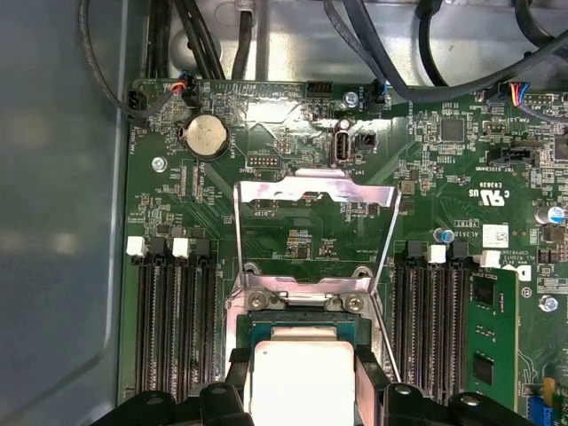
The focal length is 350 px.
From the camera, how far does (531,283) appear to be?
17.3 cm

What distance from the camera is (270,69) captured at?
0.192 metres

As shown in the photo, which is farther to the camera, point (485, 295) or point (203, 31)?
point (203, 31)

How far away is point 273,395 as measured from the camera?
142mm

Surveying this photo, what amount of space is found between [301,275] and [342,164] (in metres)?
0.058

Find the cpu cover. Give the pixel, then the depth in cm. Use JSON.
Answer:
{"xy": [311, 193], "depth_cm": 17.3}

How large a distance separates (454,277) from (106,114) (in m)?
0.179

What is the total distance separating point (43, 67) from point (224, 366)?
0.142 meters

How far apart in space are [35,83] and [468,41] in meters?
0.206

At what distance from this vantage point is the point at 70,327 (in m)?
0.135

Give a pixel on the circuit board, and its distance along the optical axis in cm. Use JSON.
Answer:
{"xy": [444, 204], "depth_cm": 17.5}

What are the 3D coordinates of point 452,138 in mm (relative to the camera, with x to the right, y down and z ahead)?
(85, -39, 176)

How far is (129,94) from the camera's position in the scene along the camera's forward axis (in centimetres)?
16.7

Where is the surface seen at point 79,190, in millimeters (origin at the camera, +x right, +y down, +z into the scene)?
(-81, -10, 139)

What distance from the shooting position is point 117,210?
0.554 feet

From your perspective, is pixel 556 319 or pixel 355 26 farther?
pixel 556 319

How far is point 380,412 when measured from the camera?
0.108 metres

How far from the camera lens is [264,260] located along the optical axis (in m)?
0.173

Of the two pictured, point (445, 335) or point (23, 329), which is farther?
point (445, 335)
